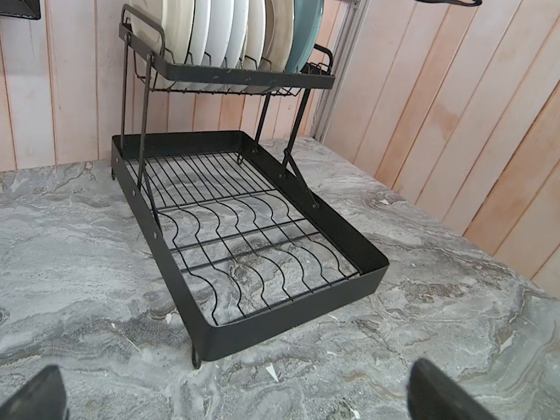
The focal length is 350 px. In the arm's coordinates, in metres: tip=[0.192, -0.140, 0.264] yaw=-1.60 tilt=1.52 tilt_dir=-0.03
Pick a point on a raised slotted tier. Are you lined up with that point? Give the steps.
Raised slotted tier: pixel (221, 71)
Spot straight below the gripper: below the image
Gap right in the image ≈ -0.012 m
Gap up in the image ≈ 0.360 m
Image right, in the arm's axes = (cos(yaw), sin(yaw)) = (cos(-1.60), sin(-1.60)) = (-0.029, -1.000)
Image up, in the arm's axes = (-sin(yaw), cos(yaw)) = (1.000, -0.029)
Move = gap right * image right + gap up * image up = -0.012 * (-0.029, -1.000) + 0.360 * (1.000, -0.029) = (0.360, 0.002) m
Target = tip + move = (0.192, -0.140) + (0.360, 0.002) = (0.552, -0.138) m
Distance to move = sqrt(0.360^2 + 0.002^2) = 0.360 m
Lined up (within 0.02 m)? 0.360 >= 0.02, so no
